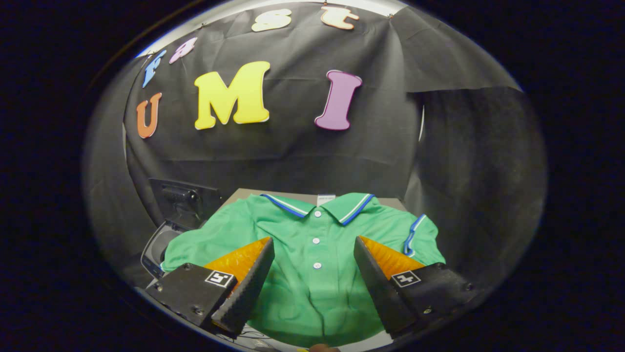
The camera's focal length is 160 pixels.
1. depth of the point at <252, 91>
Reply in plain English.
Somewhere near 49.7 cm.
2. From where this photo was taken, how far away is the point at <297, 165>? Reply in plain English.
Estimated at 65.8 cm.
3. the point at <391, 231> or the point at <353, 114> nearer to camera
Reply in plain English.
The point at <391, 231>.
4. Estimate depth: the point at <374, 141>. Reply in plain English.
That's 58.8 cm.
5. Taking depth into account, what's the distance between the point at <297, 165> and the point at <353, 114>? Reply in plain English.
I get 33.5 cm.
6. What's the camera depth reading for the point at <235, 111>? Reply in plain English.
Roughly 52.9 cm.
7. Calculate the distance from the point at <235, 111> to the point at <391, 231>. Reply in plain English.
They're about 68.4 cm apart.
